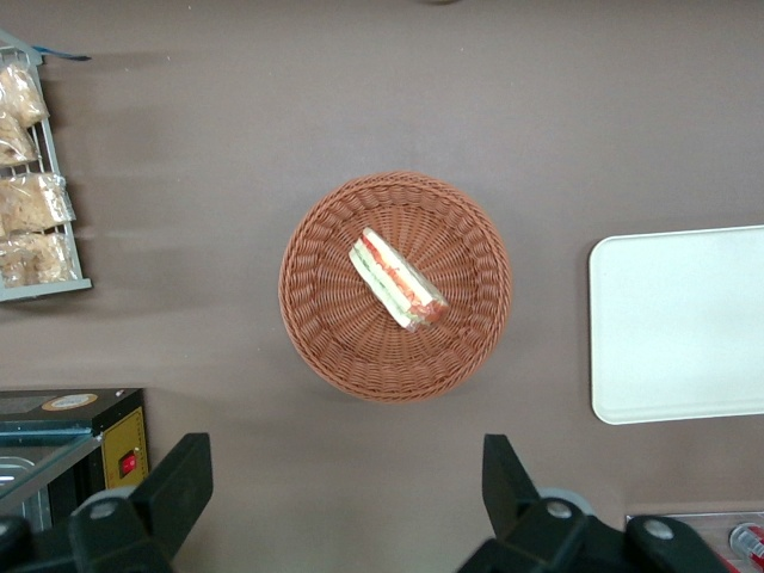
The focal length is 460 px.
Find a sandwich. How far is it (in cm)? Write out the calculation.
Location: (398, 279)
Endpoints: (354, 243), (433, 322)
Span in the image = sqrt((433 - 354)^2 + (322 - 243)^2) = 112 px
Real span: about 14.4 cm
Depth = focal length * real span / span in the image = 460 * 14.4 / 112 = 59.1 cm
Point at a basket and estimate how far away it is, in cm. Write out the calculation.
Location: (322, 340)
Endpoints: (278, 287), (511, 287)
Span in the image = 511 - 278 = 233 px
Real span: about 29.5 cm
Depth = focal length * real span / span in the image = 460 * 29.5 / 233 = 58.2 cm
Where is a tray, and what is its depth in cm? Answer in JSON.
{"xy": [681, 322], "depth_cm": 64.2}
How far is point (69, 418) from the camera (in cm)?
54.8
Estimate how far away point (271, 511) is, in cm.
68.1
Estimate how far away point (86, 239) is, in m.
0.634
